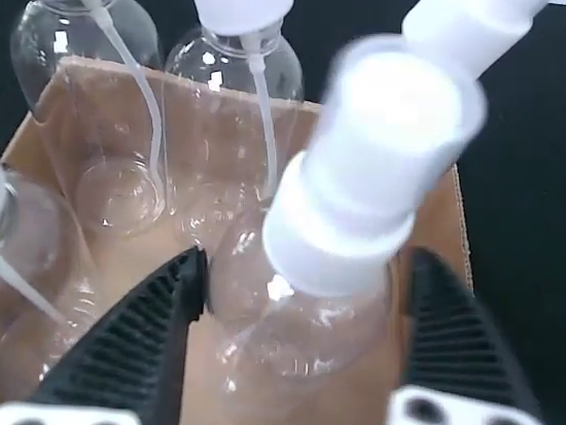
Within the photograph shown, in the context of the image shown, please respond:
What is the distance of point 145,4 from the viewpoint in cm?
25.5

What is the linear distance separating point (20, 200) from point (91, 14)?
55mm

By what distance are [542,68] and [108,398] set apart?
11.61 inches

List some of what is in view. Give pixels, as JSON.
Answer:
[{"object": "tilted bottle", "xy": [352, 197]}]

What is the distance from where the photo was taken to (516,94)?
0.27 m

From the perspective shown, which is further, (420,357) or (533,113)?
(533,113)

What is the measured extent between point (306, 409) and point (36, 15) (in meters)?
0.15

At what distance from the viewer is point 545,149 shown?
9.86 inches

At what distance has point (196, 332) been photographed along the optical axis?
17.9cm

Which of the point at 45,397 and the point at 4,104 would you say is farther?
the point at 4,104

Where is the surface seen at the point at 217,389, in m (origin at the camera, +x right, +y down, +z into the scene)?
(-0.024, 0.064, 0.169)

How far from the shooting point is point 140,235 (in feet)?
0.63

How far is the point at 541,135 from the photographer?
0.26 metres

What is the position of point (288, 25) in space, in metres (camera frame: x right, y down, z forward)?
(0.003, -0.109, 0.271)

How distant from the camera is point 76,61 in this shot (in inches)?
5.06

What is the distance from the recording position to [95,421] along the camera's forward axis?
0.07 meters

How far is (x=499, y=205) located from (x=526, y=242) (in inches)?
0.81

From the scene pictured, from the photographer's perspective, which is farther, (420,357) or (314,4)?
(314,4)
